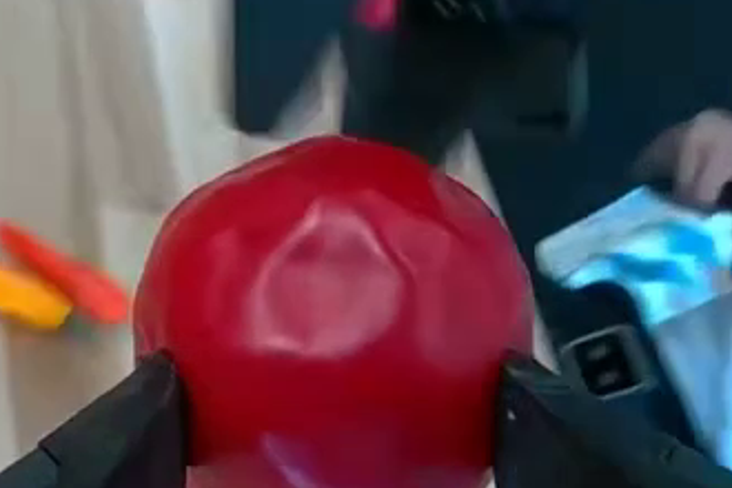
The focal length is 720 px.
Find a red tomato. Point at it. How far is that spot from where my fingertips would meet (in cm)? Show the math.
Where the fingertips would meet: pixel (339, 393), depth ≈ 11.0 cm
Red tomato: pixel (336, 309), depth ≈ 9.4 cm
Forward = object depth − fingertip depth = 9.4 − 11.0 = -1.6 cm
Right of the fingertips ≈ -0.2 cm
Down from the fingertips ≈ -1.4 cm
Distance = √(forward² + right² + down²) = √((-1.6)² + (-0.2)² + (-1.4)²) = 2.1 cm
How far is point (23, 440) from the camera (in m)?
0.223
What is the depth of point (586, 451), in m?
0.075
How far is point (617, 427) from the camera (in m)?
0.079
